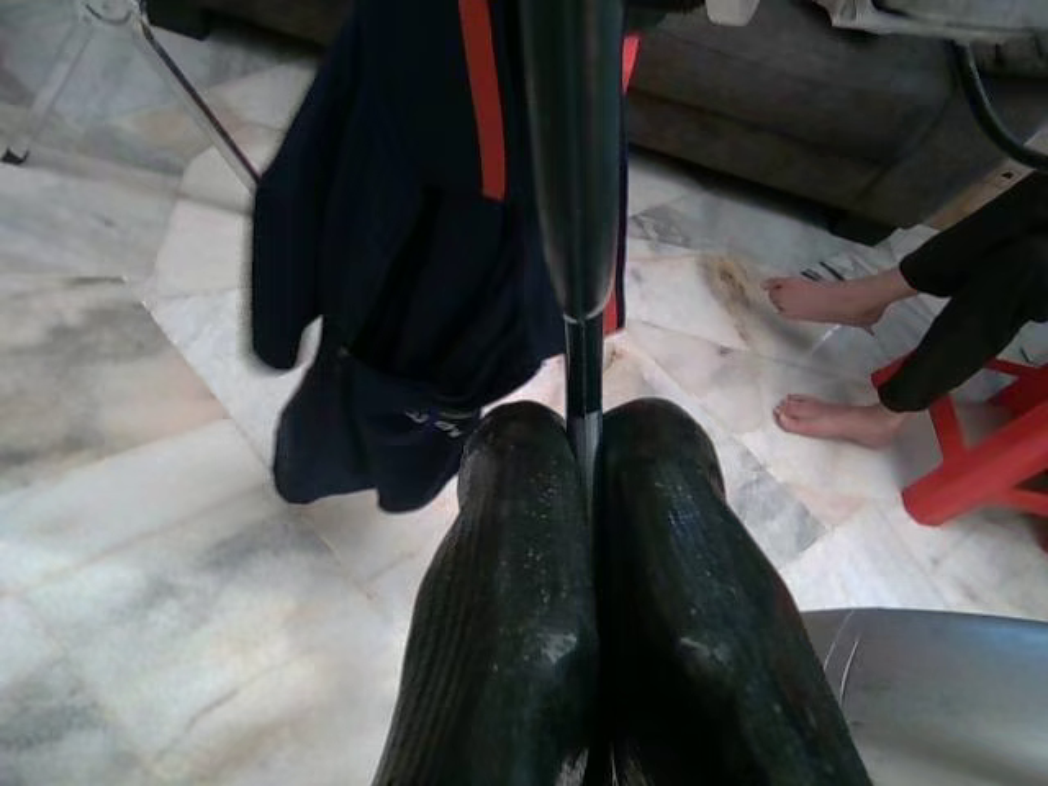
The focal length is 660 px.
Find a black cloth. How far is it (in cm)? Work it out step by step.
Location: (988, 262)
Opposite edges: (930, 240), (1005, 348)
Apparent size = sqrt((1005 - 930)^2 + (348 - 240)^2) = 131 px
True size: about 21.4 cm
Depth = focal length * true size / apparent size = 660 * 21.4 / 131 = 107.8 cm
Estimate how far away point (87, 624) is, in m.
0.722
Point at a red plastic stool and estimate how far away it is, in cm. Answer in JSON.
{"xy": [984, 474], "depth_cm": 111.0}
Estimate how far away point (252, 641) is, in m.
0.756
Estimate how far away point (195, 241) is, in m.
1.037
